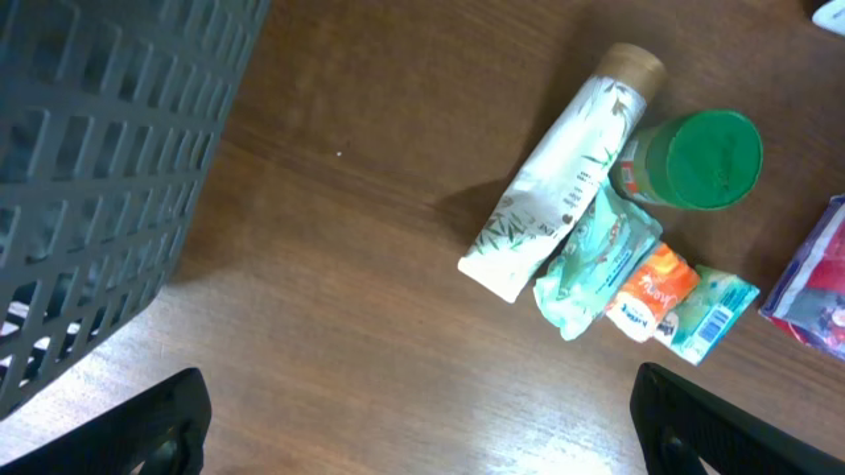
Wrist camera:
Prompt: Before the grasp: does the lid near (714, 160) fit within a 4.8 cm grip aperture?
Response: no

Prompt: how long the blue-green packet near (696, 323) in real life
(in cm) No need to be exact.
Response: 7

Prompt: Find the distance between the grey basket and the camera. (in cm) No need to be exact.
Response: 17

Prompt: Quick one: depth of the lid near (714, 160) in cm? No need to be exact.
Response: 28

